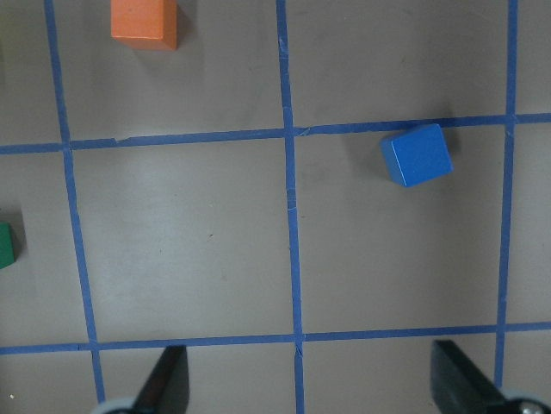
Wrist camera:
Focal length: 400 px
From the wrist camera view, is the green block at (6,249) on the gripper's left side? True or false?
True
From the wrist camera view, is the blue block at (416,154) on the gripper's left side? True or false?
False
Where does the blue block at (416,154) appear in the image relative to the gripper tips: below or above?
Above
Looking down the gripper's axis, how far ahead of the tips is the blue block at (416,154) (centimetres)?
23.5
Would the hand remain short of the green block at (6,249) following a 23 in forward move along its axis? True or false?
False
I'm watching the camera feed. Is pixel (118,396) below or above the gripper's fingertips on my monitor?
Below
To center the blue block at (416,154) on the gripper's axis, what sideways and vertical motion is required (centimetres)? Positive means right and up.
12.2, 8.8
